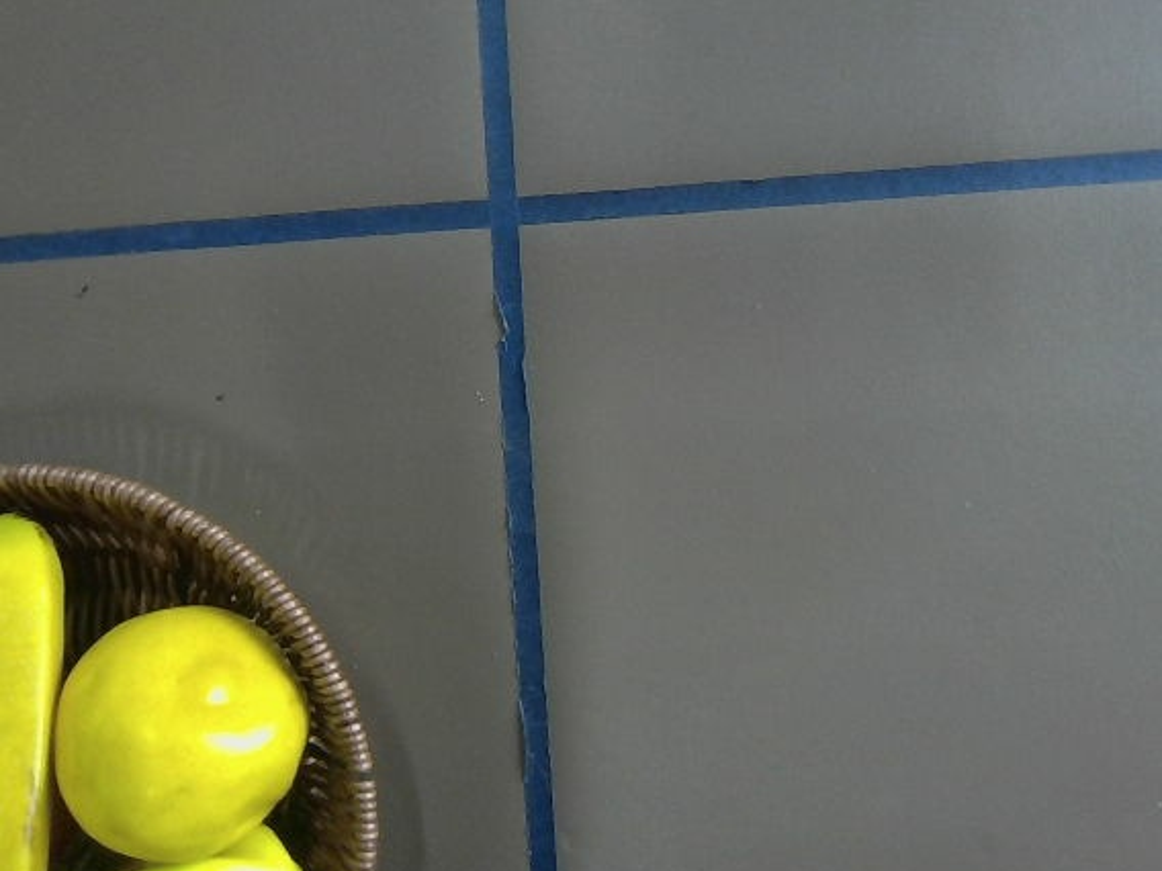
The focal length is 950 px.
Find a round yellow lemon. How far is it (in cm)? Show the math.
Position in the image: (183, 730)
Edges: (108, 632), (243, 835)
Size in the image = sqrt((243 - 108)^2 + (835 - 632)^2) = 244 px
Real size: about 7.5 cm
Depth = focal length * real size / size in the image = 950 * 7.5 / 244 = 29.2 cm
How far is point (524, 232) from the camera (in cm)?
33.9
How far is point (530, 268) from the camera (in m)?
0.340
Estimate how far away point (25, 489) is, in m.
0.309
